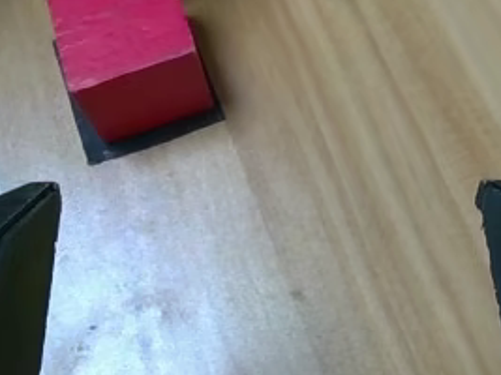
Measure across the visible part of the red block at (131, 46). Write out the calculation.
True size ≈ 3.9 cm
Endpoints: (64, 69), (188, 28)
Size in the image = √((188 - 64)² + (69 - 28)²) = 131 px
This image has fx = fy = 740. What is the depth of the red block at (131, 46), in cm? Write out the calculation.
Distance from the camera = focal length · true size / size in the image = 740 · 3.9 / 131 = 22.0 cm
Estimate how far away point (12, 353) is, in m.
0.10
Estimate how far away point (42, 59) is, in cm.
27.0
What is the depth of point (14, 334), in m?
0.10
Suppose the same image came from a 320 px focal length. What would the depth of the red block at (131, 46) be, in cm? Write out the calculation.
Distance from the camera = focal length · true size / size in the image = 320 · 3.9 / 131 = 9.5 cm
